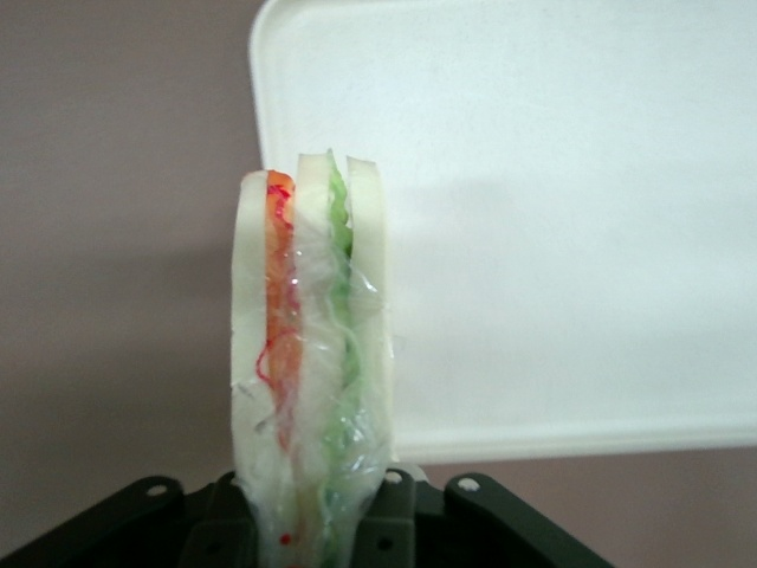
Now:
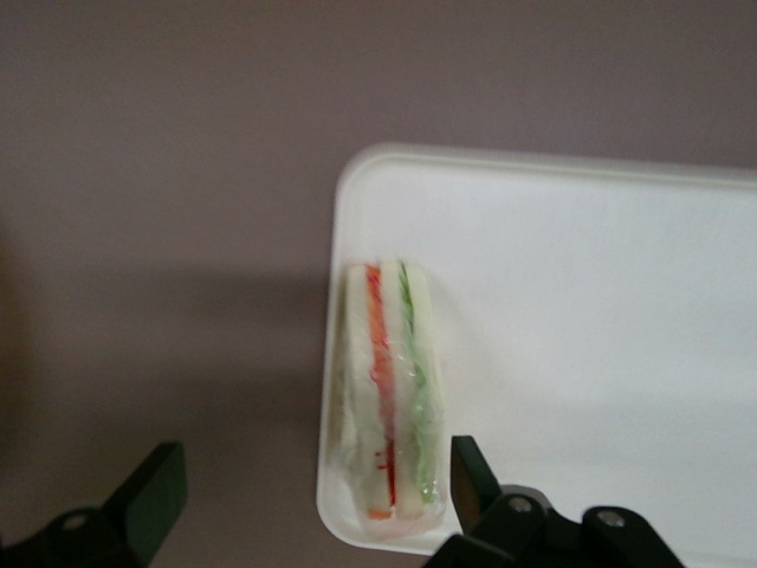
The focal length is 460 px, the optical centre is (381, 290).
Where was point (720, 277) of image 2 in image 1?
[718, 93]
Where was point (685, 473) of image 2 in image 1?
[694, 327]
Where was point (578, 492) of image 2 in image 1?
[583, 368]
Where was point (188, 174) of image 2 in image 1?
[72, 70]
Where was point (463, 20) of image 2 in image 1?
out of view
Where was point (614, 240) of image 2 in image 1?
[590, 69]
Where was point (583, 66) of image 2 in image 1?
out of view
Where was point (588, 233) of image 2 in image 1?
[558, 65]
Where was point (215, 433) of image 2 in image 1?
[175, 373]
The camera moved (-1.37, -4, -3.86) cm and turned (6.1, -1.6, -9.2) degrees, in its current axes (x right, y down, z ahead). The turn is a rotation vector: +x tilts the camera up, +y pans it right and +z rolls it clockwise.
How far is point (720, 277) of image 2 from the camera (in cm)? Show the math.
Same point in image 1: (718, 93)
Lens distortion: small
Without the rotation = (718, 93) rotated by (-6.1, 1.6, 9.2) degrees = (750, 201)
Parallax in y = 201 - 277 = -76 px
Pixels from centre = 201 - 290 = -89 px
Depth = (focal length * move down - pixels from centre * move ahead) / parallax = (460 * (-4) - (-89) * (-3.86)) / (-76) = (-1840 - 343.54) / (-76) = -2183.54 / (-76) = 28.7 cm
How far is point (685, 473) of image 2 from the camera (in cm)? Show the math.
Same point in image 1: (694, 327)
Lens distortion: small
Without the rotation = (694, 327) rotated by (-6.1, 1.6, 9.2) degrees = (705, 431)
Parallax in y = 431 - 473 = -42 px
Pixels from centre = 431 - 290 = 141 px
Depth = (focal length * move down - pixels from centre * move ahead) / parallax = (460 * (-4) - 141 * (-3.86)) / (-42) = (-1840 - (-544.26)) / (-42) = -1295.74 / (-42) = 30.9 cm
